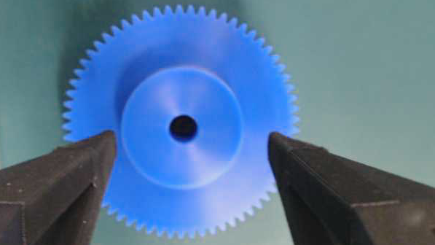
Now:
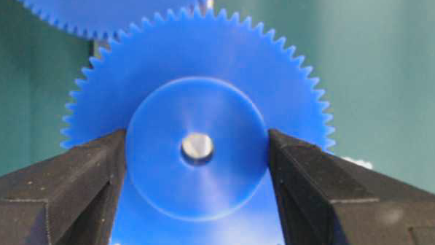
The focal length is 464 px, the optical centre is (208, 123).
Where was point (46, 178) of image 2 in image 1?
on the gripper
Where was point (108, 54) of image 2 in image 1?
moved
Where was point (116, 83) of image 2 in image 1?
moved
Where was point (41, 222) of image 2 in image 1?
on the gripper
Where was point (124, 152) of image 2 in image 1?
moved
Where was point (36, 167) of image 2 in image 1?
on the gripper
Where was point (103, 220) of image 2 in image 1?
moved
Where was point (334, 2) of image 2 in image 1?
out of view
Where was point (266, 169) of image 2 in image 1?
moved
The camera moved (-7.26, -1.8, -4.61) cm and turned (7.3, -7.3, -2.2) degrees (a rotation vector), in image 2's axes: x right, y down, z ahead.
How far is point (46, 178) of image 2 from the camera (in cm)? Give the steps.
In image 1: it moves with the camera, so can't triangulate
Depth by eye ≈ 11.1 cm
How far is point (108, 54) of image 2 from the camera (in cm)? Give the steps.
In image 1: it moved, so can't triangulate
Depth by eye ≈ 16.0 cm
